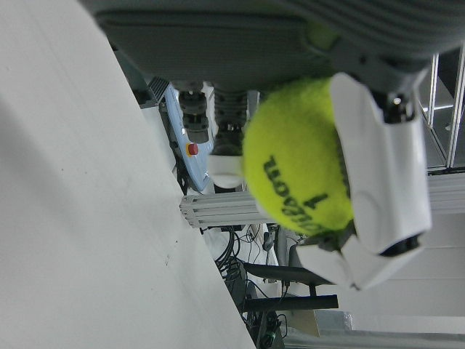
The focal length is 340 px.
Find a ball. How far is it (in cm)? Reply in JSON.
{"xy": [294, 167], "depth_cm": 10.8}
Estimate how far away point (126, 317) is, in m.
0.450
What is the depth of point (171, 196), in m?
0.601
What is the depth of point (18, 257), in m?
0.302
